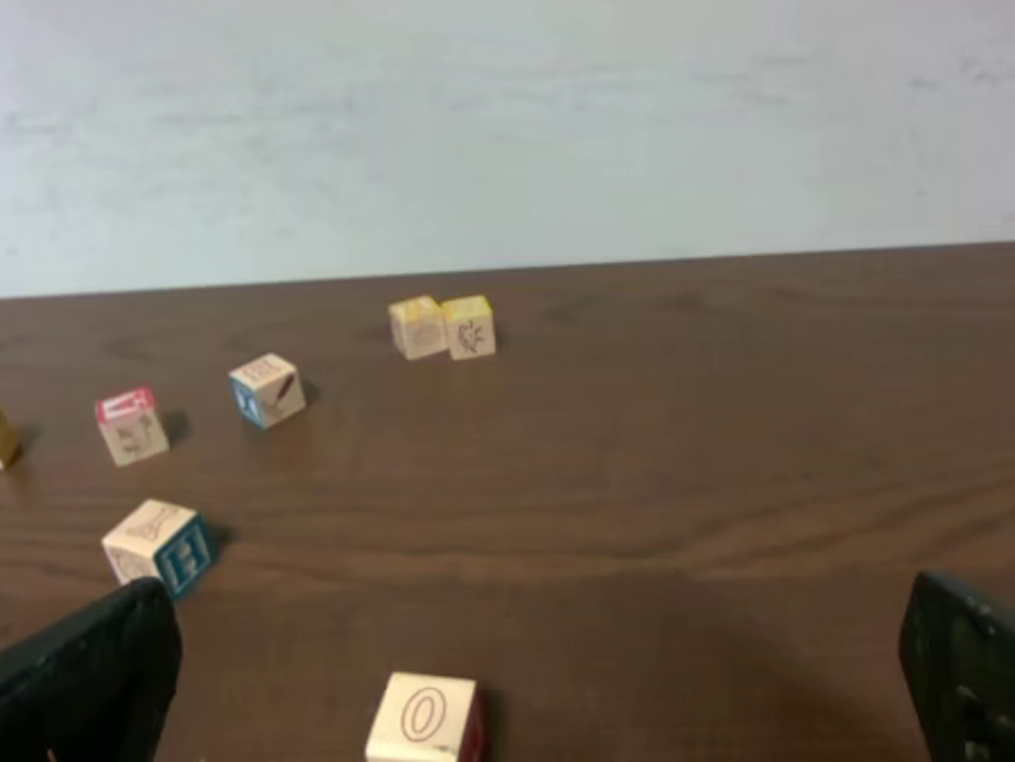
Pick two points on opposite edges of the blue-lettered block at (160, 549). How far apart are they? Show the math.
True size ≈ 4.0 cm
Opposite edges: (131, 516), (191, 584)
Apparent size = √((191 - 131)² + (584 - 516)²) = 91 px
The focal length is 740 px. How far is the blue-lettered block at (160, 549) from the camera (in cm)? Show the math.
Distance = focal length · true size / apparent size = 740 · 4.0 / 91 = 32.5 cm
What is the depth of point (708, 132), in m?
0.546
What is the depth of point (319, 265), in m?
0.611
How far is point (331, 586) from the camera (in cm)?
32.5
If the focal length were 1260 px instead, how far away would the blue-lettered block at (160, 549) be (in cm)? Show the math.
Distance = focal length · true size / apparent size = 1260 · 4.0 / 91 = 55.4 cm
